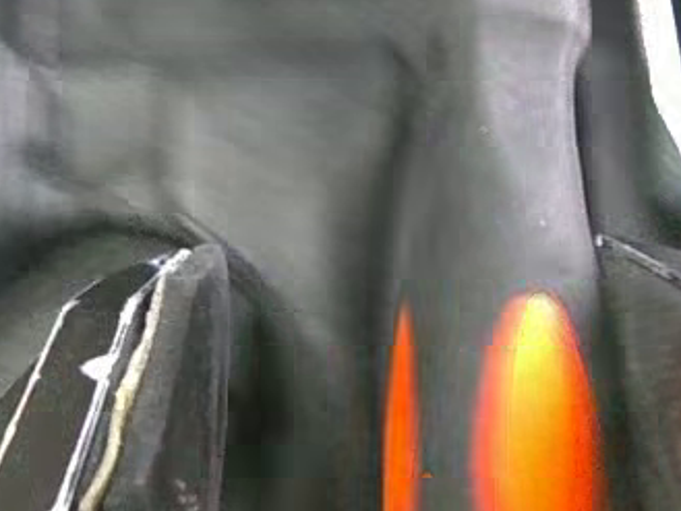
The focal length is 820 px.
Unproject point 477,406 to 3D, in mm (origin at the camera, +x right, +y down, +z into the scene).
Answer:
(13, 15, 83)

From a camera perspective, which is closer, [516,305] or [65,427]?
[65,427]

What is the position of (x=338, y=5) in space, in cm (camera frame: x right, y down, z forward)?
(0.0, -3.7, 11.8)

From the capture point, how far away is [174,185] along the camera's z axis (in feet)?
0.370

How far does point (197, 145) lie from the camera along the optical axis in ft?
0.375

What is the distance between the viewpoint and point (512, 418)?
8.2 cm

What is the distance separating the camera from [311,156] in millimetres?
114

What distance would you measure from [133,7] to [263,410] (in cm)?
6.3

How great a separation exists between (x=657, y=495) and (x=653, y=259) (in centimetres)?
2.3

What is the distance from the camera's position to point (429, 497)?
82mm

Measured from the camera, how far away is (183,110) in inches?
4.56

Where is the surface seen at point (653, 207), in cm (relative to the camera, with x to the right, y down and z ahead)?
(4.3, -0.7, 11.3)

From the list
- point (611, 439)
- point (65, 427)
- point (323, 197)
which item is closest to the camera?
point (65, 427)

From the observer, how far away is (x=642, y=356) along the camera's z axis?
0.083 meters

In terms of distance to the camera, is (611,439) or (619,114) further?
(619,114)

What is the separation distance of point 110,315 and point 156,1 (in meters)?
0.064

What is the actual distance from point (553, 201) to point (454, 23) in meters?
0.025

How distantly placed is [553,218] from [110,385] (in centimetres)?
5.0

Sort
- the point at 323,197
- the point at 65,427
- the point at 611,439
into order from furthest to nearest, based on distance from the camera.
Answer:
1. the point at 323,197
2. the point at 611,439
3. the point at 65,427

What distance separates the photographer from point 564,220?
91 millimetres

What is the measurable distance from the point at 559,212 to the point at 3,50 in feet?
0.262

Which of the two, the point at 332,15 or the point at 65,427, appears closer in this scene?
the point at 65,427

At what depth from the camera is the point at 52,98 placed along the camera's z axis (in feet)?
0.378
